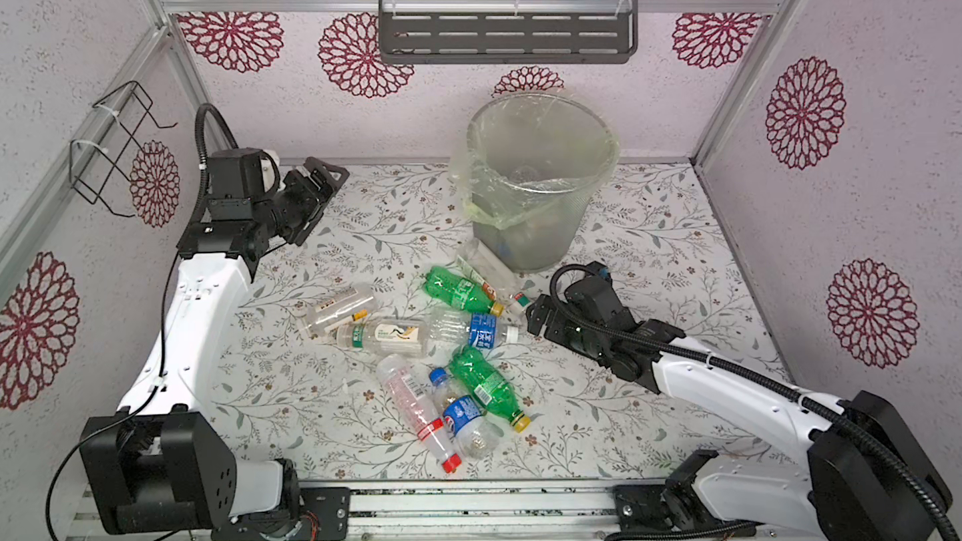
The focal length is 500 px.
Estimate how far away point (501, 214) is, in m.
0.869
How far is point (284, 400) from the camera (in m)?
0.868
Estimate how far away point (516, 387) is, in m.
0.883
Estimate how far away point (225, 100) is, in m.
1.135
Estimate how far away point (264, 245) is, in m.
0.605
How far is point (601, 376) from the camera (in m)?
0.897
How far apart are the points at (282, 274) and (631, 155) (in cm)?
89.8
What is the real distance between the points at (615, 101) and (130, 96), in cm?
98.6
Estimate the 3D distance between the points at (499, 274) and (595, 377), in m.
0.263
